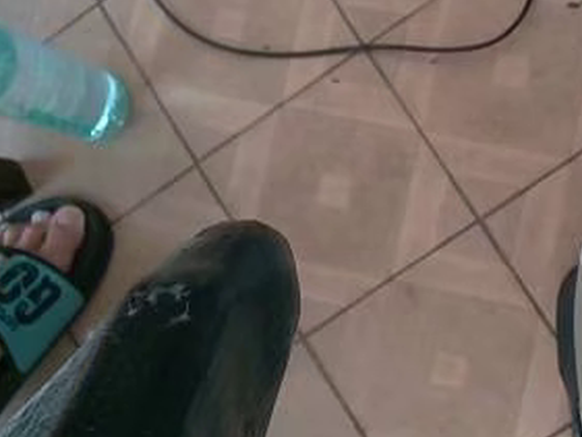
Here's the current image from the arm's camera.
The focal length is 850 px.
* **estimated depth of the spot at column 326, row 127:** 765 mm.
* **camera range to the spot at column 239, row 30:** 798 mm.
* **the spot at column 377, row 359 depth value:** 734 mm.
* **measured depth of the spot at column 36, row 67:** 714 mm.
